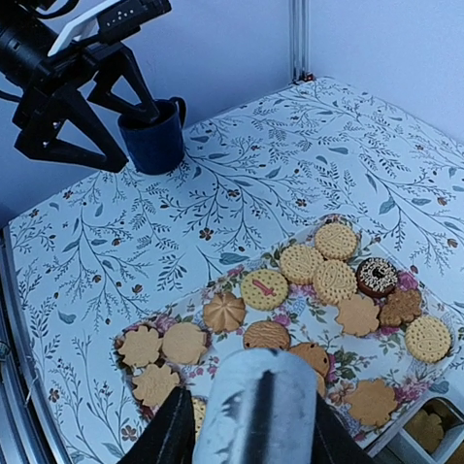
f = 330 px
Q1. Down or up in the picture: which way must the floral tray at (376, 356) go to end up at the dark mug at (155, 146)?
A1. up

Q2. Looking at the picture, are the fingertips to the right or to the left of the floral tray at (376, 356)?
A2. left

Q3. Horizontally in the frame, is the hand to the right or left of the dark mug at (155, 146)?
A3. right

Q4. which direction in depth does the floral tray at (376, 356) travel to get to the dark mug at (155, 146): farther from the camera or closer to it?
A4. farther

